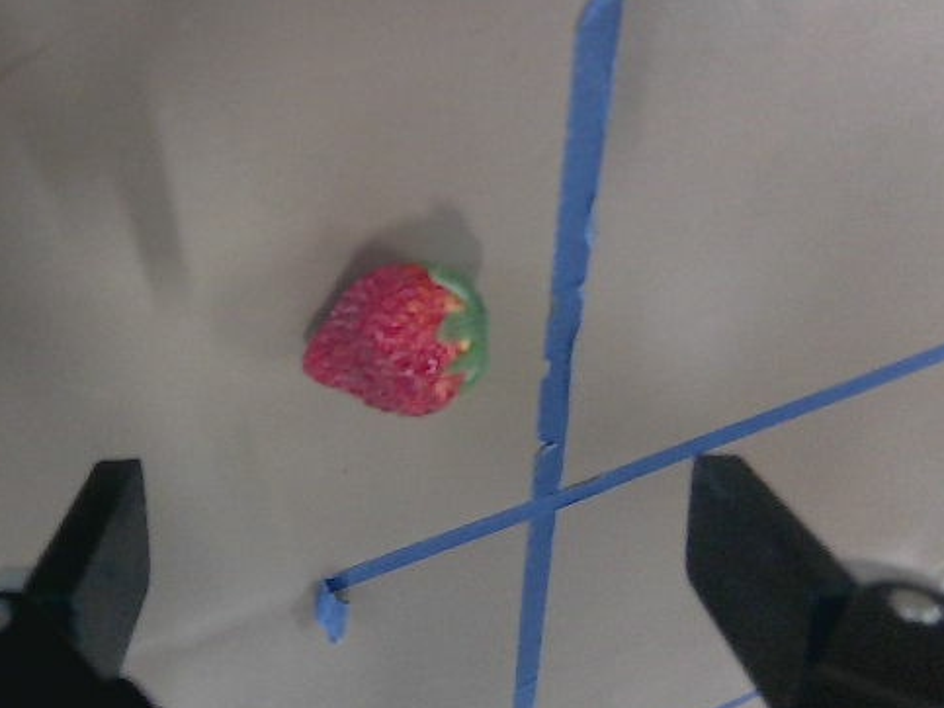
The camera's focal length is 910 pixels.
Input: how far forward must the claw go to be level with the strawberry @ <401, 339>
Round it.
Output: about 0.02 m
